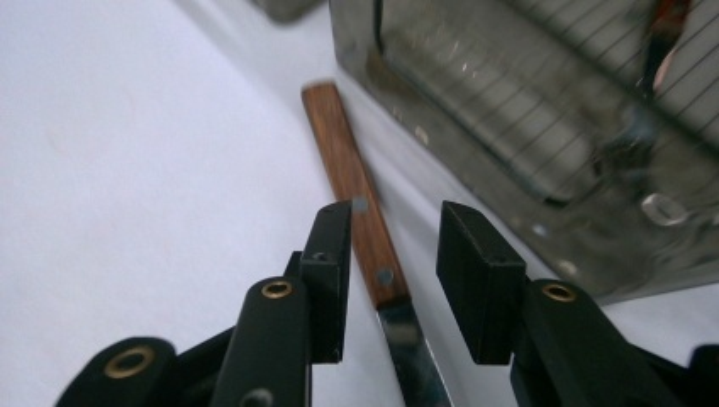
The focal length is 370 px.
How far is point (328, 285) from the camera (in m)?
0.070
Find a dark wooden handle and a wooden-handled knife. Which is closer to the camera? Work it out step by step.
Dark wooden handle: pixel (348, 173), depth ≈ 13.5 cm
Wooden-handled knife: pixel (418, 373), depth ≈ 10.5 cm
Depths: 10.5 < 13.5
Closer to the camera: wooden-handled knife
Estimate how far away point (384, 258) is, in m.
0.113
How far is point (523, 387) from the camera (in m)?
0.066
